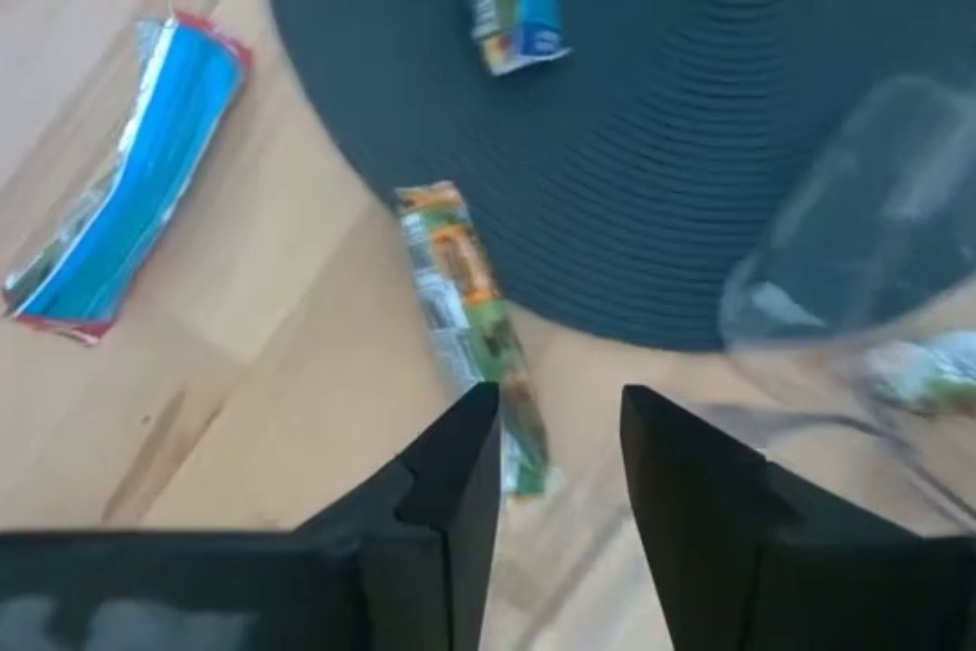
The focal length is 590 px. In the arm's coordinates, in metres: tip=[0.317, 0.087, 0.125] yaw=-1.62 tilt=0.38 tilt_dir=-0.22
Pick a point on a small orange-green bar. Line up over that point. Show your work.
Small orange-green bar: at (467, 326)
Spot straight below the gripper: (512, 378)
Error right in the picture ~ -0.017 m
Error up in the picture ~ 0.019 m
Picture right, in the arm's axes = (cos(yaw), sin(yaw)) = (cos(-1.62), sin(-1.62)) = (-0.049, -0.999)
Picture up, in the arm's axes = (-sin(yaw), cos(yaw)) = (0.999, -0.049)
Move = error right * picture right + error up * picture up = -0.017 * (-0.049, -0.999) + 0.019 * (0.999, -0.049) = (0.020, 0.016) m
Target = tip + move = (0.317, 0.087) + (0.020, 0.016) = (0.337, 0.103) m
Length of the move = sqrt(0.020**2 + 0.016**2) = 0.026 m
Lined up before the move (within 0.02 m)? 0.026 >= 0.02, so no
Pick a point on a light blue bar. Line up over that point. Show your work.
Light blue bar: at (125, 183)
Spot straight below the gripper: (512, 378)
Error right in the picture ~ -0.136 m
Error up in the picture ~ 0.067 m
Picture right, in the arm's axes = (cos(yaw), sin(yaw)) = (cos(-1.62), sin(-1.62)) = (-0.049, -0.999)
Picture up, in the arm's axes = (-sin(yaw), cos(yaw)) = (0.999, -0.049)
Move = error right * picture right + error up * picture up = -0.136 * (-0.049, -0.999) + 0.067 * (0.999, -0.049) = (0.074, 0.133) m
Target = tip + move = (0.317, 0.087) + (0.074, 0.133) = (0.391, 0.220) m
Length of the move = sqrt(0.074**2 + 0.133**2) = 0.152 m
Lined up before the move (within 0.02 m)? 0.152 >= 0.02, so no
